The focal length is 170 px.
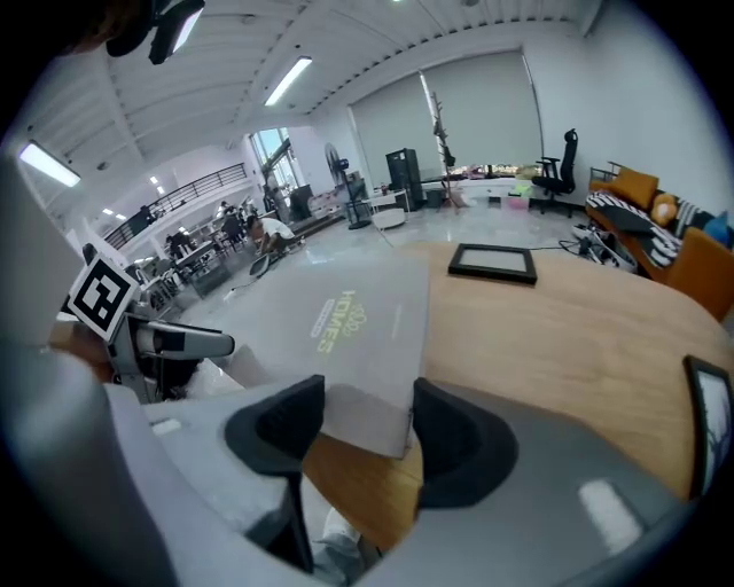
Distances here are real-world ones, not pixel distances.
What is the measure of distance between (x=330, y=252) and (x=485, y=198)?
8.354ft

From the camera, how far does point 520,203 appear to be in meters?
1.689

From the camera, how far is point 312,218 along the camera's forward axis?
13.005ft

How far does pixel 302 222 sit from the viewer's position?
12.388 ft

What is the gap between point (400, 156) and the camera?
228.6cm

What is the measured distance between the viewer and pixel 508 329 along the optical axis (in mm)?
178

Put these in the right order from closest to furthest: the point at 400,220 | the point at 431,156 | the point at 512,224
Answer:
1. the point at 512,224
2. the point at 400,220
3. the point at 431,156

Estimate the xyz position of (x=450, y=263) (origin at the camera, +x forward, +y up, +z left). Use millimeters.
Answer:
(304, 57, -151)

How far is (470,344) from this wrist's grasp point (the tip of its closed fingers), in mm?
150

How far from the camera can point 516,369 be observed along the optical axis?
14.0 cm

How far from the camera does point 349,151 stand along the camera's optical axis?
10.699ft

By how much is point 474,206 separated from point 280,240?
3128mm

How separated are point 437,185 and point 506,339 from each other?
355.9cm

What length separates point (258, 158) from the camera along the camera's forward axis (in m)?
5.103

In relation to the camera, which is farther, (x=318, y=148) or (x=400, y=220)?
(x=318, y=148)

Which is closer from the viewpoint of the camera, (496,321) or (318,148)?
(496,321)

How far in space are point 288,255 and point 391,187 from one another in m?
2.442

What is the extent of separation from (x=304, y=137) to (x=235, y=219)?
9.239 ft

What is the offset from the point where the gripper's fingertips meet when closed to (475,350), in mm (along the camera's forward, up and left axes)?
(70, -13, -129)

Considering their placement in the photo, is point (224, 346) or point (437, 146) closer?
point (224, 346)

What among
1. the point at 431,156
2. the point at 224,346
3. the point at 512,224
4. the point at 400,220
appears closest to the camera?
the point at 224,346

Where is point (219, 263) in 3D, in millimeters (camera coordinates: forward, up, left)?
(2582, 561, 2763)

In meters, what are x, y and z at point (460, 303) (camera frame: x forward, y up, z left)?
(0.238, -0.015, -0.135)

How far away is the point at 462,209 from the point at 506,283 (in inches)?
104.79

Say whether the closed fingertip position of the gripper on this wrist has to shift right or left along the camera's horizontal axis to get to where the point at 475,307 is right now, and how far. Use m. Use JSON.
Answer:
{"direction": "right", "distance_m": 0.157}

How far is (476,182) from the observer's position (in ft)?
7.479
